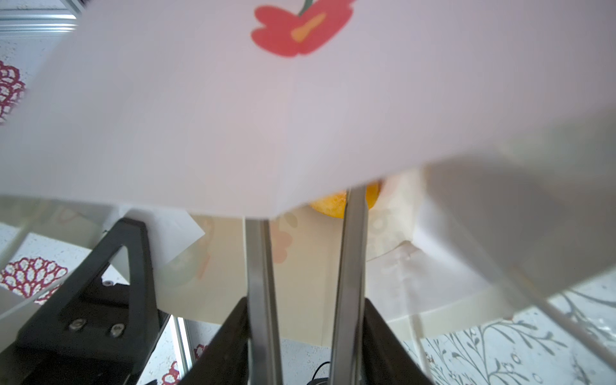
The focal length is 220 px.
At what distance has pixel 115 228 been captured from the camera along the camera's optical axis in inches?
5.72

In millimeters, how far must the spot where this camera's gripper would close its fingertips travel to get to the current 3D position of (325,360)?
677

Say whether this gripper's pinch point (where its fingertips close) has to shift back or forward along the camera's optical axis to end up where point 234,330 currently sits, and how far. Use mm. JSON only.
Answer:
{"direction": "back", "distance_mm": 22}

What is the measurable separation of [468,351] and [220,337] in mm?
223

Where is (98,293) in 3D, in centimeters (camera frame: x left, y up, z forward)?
(14.5, -7.0, 15.0)

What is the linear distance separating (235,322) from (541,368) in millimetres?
195

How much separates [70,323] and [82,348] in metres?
0.017

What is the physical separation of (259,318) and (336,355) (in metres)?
0.027

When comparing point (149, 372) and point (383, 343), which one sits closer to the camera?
point (383, 343)

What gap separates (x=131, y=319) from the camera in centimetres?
14.6

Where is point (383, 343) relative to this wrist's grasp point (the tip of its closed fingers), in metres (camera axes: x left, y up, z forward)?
(-0.025, 0.005, -0.027)

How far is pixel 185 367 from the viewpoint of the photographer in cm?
50.6

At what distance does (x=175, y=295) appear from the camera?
16.2 cm

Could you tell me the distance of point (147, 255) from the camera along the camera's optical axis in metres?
0.152

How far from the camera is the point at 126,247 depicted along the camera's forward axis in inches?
5.86

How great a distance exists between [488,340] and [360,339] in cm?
16.9

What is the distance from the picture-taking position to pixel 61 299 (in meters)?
0.137

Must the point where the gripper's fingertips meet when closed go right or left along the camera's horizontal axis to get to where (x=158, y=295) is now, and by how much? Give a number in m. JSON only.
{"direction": "left", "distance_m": 0.108}

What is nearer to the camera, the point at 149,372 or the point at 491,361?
the point at 491,361

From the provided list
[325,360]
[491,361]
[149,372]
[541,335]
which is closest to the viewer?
[541,335]

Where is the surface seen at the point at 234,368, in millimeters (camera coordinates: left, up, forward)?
(23, -53, 67)

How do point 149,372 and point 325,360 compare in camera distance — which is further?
point 325,360

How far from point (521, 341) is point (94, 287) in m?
0.293

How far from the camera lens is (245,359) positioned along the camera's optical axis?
79 mm

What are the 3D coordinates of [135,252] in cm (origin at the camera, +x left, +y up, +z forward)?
(11.8, -4.2, 14.8)

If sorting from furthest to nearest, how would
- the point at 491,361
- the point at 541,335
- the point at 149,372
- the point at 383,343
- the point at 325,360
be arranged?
the point at 325,360, the point at 149,372, the point at 491,361, the point at 541,335, the point at 383,343

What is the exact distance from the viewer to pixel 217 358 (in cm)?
6.2
